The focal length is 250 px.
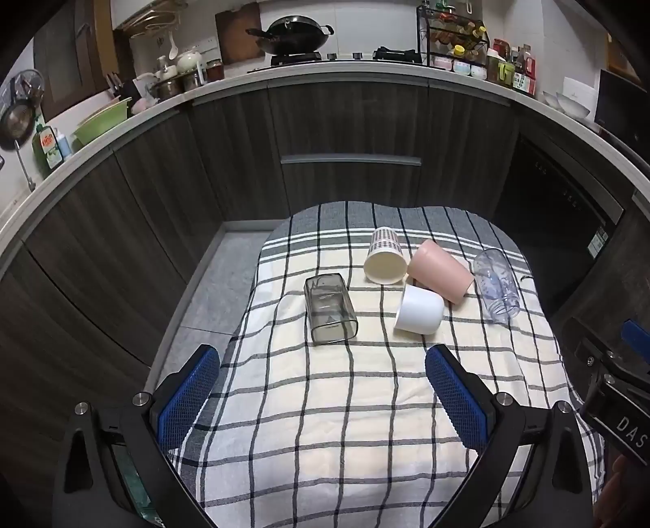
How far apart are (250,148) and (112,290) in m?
0.775

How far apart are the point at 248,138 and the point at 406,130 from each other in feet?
2.102

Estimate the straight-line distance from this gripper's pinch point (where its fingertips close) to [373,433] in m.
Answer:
0.230

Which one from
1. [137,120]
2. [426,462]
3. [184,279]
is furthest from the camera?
[184,279]

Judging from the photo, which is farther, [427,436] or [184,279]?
[184,279]

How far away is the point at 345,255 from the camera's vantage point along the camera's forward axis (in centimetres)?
48.8

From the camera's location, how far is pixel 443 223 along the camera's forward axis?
530 mm

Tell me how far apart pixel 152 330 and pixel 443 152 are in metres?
1.336

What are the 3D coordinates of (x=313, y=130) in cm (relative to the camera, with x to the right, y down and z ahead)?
(-3.1, -57.3, 86.3)

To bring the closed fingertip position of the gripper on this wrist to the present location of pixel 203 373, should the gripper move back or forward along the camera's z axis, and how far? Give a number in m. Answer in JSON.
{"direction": "back", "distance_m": 0.039}

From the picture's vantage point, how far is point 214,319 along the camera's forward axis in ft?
3.244

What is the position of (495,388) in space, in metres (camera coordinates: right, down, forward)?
(0.264, 0.170, 0.283)

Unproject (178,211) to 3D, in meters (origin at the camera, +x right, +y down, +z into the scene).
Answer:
(-0.592, -0.266, 0.892)

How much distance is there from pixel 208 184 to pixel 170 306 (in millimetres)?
606

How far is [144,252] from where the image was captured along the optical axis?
28.02 inches

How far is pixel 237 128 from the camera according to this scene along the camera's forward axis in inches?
34.13

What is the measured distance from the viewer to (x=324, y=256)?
1.610 ft

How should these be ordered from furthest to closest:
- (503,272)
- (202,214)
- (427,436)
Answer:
(202,214), (503,272), (427,436)

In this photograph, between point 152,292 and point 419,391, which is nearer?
point 419,391

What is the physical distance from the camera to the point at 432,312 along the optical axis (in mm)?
323

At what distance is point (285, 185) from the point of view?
3.535ft

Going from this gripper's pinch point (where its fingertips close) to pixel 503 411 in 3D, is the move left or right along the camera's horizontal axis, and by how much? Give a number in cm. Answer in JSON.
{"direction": "right", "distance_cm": 6.0}

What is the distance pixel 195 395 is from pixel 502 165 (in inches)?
47.92

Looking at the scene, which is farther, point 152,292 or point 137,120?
point 152,292

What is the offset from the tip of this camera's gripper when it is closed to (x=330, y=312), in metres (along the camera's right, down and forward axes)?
(0.013, 0.019, 0.235)

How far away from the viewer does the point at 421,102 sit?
0.701m

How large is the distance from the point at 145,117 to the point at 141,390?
3.183 ft
